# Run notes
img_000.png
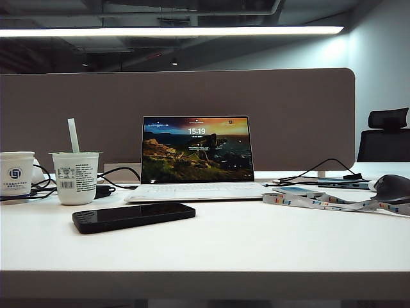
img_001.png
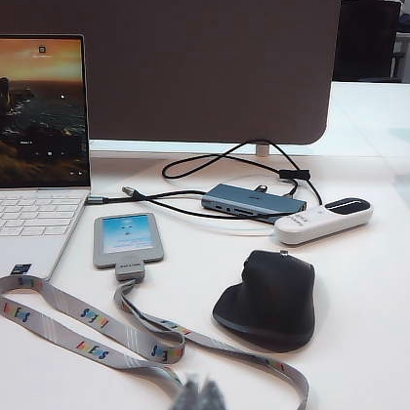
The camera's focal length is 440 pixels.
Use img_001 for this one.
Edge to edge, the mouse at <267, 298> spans 7 centimeters.
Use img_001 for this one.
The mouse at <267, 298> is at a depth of 34 centimeters.
